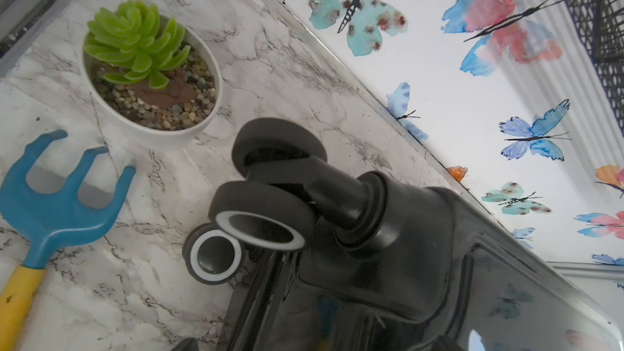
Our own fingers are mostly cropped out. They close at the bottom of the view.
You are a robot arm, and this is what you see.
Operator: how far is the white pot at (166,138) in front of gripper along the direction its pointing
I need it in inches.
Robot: 5.3
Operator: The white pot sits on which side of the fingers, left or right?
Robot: left
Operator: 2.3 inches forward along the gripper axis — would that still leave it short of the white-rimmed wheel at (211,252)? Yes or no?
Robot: yes
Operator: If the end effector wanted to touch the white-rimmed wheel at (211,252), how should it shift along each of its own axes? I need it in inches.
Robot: 4.0 left; 2.5 down; 5.7 forward
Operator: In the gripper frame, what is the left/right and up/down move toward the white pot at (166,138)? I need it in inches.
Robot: 4.5 left; 1.8 up
